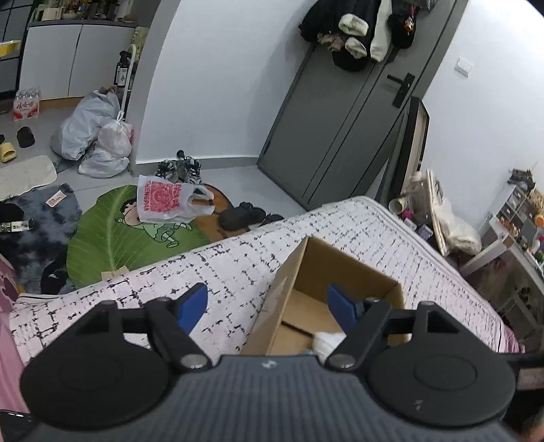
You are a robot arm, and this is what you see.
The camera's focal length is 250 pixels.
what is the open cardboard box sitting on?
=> it's on the table with the patterned white cover.
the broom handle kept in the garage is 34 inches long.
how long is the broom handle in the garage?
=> it's 34 inches long.
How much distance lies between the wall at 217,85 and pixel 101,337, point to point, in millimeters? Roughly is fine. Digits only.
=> 1352
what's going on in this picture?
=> a black gripper is held over an open cardboard box on a table with a patterned white cover, with a green rug, plastic bags and some shoes in the room behind it.
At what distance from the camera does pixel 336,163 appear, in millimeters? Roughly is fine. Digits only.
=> 1427
